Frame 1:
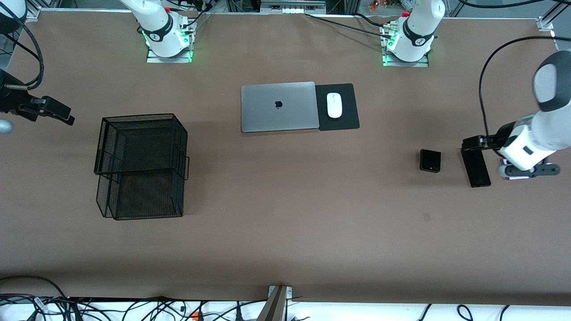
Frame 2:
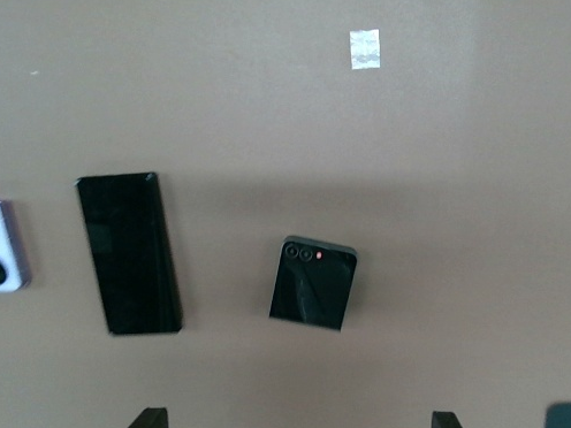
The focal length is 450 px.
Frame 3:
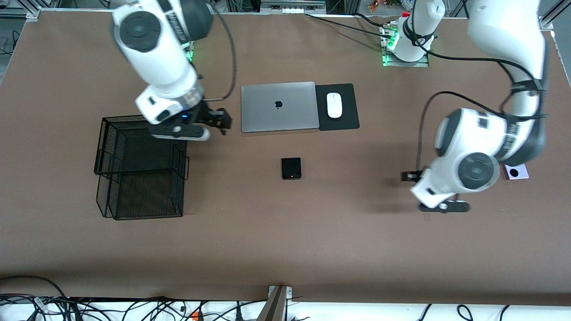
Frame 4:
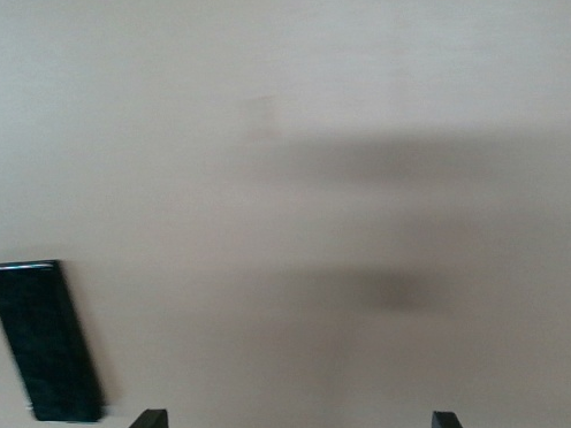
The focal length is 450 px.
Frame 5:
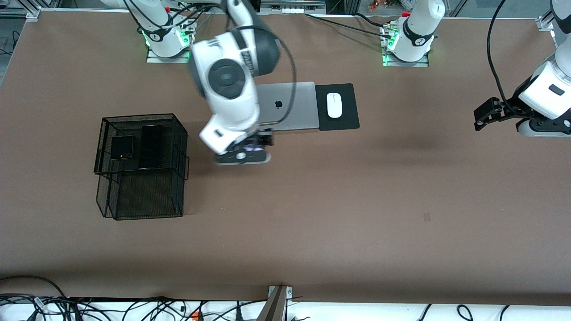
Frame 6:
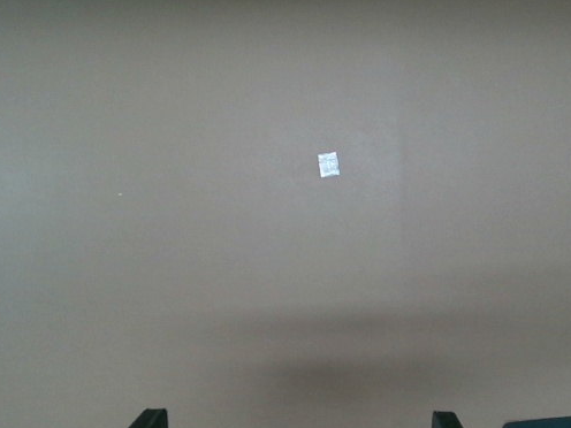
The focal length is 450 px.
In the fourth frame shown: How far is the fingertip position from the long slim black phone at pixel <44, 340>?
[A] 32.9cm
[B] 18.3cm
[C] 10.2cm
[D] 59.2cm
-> A
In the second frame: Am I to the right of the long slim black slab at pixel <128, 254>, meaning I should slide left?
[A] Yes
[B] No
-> A
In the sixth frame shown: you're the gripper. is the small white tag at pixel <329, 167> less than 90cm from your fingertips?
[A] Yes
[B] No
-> A
